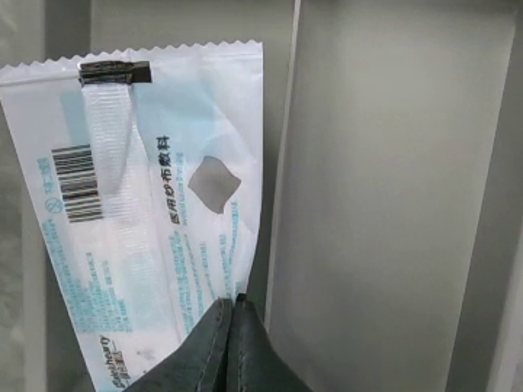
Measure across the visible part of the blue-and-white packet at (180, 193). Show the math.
True size: about 5.8 cm
Endpoints: (44, 236), (260, 168)
Size in pixels = sqrt((260 - 44)^2 + (236 - 168)^2) = 226 px
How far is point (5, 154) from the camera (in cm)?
19.2
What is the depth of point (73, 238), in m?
0.145
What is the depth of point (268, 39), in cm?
17.6
